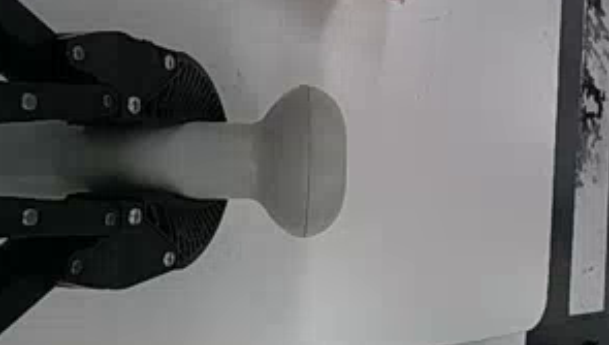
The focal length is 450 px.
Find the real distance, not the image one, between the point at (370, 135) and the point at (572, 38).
Just about 223.4 centimeters.
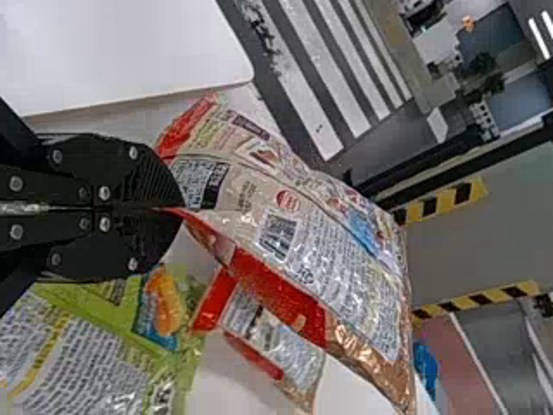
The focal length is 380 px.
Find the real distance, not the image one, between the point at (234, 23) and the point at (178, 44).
Just about 197.9 centimeters.
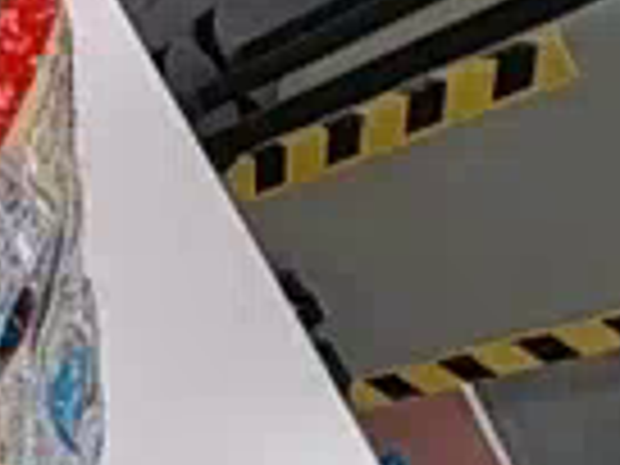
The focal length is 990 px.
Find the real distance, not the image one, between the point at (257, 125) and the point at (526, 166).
Just about 91.3 centimeters.
